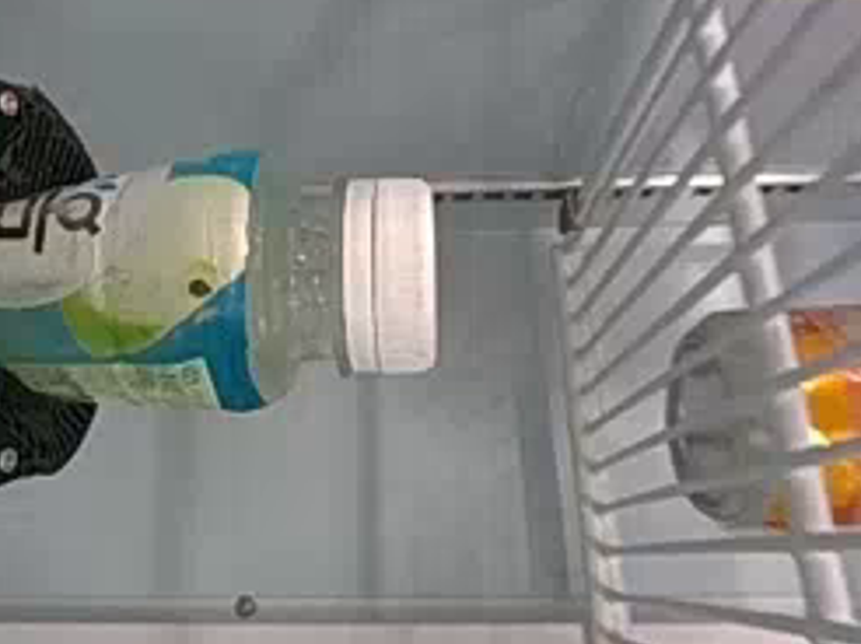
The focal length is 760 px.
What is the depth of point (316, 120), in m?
0.308
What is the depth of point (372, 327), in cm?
14.9
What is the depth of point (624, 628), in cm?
30.2
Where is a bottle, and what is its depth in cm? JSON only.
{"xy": [155, 285], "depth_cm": 14.2}
